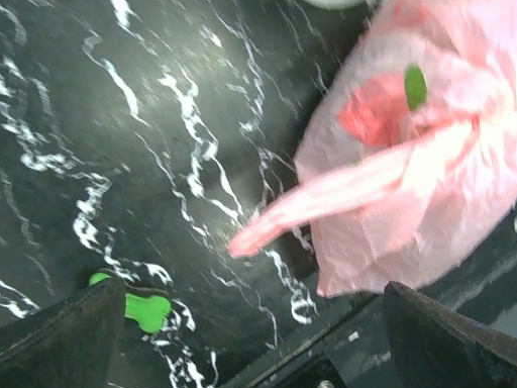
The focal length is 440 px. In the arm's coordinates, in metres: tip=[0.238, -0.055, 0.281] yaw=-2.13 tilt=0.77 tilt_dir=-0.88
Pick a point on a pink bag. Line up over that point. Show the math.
Pink bag: at (415, 176)
Spot straight below the gripper: (169, 212)
Error right in the image ≈ 0.143 m
Error up in the image ≈ 0.035 m
Image right, in the arm's axes = (cos(yaw), sin(yaw)) = (cos(-2.13), sin(-2.13)) = (-0.531, -0.848)
Image up, in the arm's axes = (-sin(yaw), cos(yaw)) = (0.848, -0.531)
Move = error right × image right + error up × image up = 0.143 × (-0.531, -0.848) + 0.035 × (0.848, -0.531) = (-0.046, -0.140) m
Goal = tip + move = (0.238, -0.055) + (-0.046, -0.140) = (0.192, -0.195) m
Distance to move = √((-0.046)² + (-0.140)²) = 0.147 m
Already lined up (within 0.02 m)? 0.147 ≥ 0.02, so no
